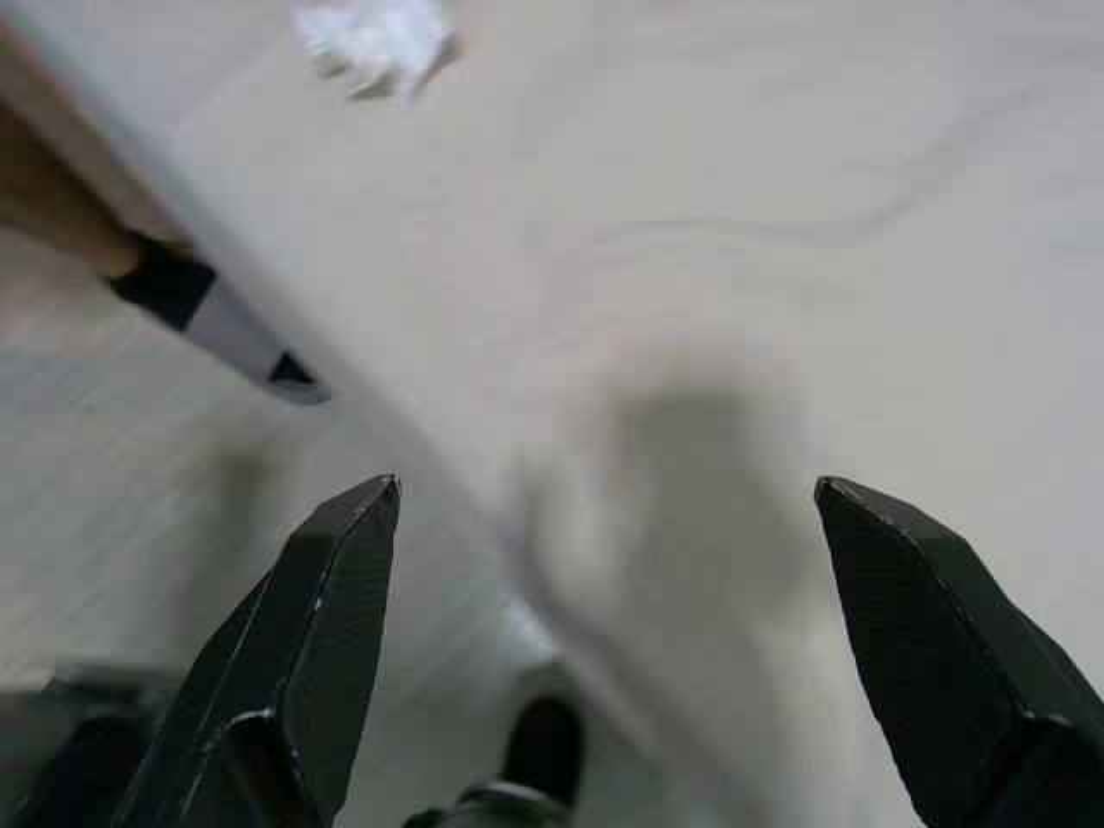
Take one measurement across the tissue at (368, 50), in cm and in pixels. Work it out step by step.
True span ≈ 6.5 cm
Opposite edges: (306, 50), (452, 50)
Apparent span = 452 - 306 = 146 px
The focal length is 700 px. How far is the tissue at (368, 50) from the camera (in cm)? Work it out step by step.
Depth = focal length * true span / apparent span = 700 * 6.5 / 146 = 31.2 cm
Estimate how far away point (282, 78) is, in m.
0.304
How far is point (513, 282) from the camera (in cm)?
25.8
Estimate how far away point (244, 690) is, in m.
0.067
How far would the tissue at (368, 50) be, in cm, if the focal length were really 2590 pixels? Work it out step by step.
Depth = focal length * true span / apparent span = 2590 * 6.5 / 146 = 115.3 cm
